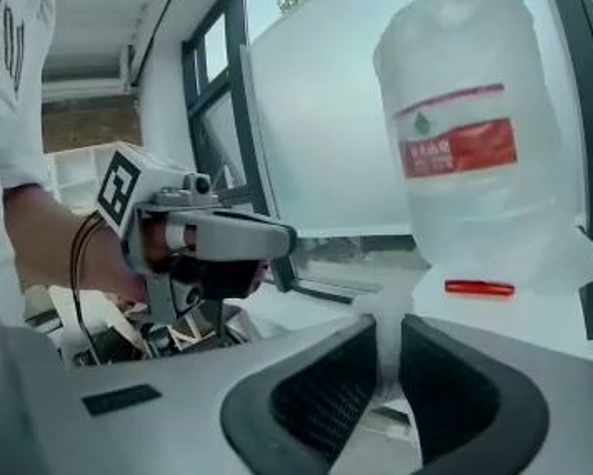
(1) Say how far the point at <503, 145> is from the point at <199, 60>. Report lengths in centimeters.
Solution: around 266.3 cm
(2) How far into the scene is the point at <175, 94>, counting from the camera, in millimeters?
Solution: around 2150 mm
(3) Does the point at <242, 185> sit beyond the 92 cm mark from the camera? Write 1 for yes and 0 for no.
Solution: 1
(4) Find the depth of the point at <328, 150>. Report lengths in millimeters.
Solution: around 1193 mm
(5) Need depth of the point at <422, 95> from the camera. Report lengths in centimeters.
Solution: around 25.6 cm
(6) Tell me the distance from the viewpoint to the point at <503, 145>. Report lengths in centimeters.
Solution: around 20.4 cm
